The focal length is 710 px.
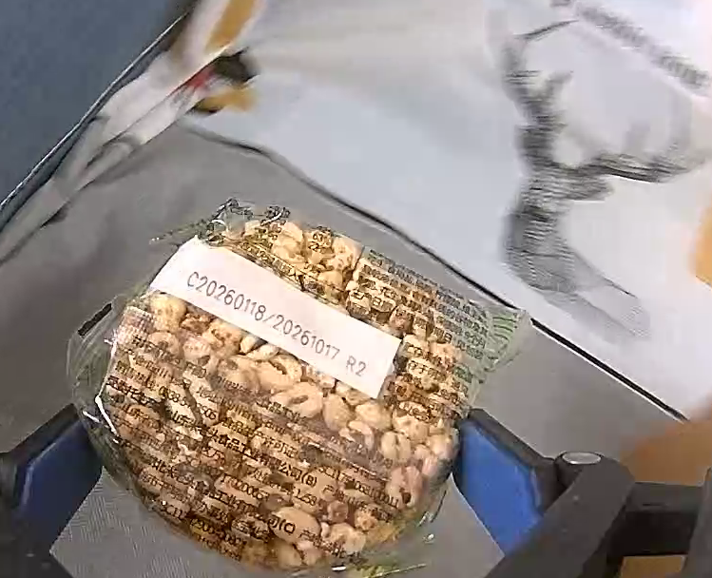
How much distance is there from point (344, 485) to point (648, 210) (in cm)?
43.9

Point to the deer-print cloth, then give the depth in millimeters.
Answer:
(567, 183), 491 millimeters

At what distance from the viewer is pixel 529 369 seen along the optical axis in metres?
0.395

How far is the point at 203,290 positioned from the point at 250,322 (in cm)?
1.1

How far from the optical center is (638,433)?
0.403 m

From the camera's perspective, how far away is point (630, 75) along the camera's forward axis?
18.42 inches

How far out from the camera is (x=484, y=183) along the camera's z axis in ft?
1.563

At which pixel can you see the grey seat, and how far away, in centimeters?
[15,346], 27.5 centimeters

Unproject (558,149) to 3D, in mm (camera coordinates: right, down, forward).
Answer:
(146, -97, 485)

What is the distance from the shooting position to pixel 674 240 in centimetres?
50.3

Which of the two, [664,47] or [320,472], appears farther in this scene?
[664,47]

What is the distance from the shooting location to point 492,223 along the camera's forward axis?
0.459m

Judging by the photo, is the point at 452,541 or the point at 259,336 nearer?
the point at 259,336

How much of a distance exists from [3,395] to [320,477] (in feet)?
0.610

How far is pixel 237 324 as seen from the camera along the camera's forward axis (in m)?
0.137

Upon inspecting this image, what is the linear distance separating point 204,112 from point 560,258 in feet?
0.830

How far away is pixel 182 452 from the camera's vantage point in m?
0.129

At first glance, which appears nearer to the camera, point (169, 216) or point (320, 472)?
point (320, 472)

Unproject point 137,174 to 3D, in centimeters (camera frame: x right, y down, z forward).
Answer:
(-11.5, -6.0, 35.8)
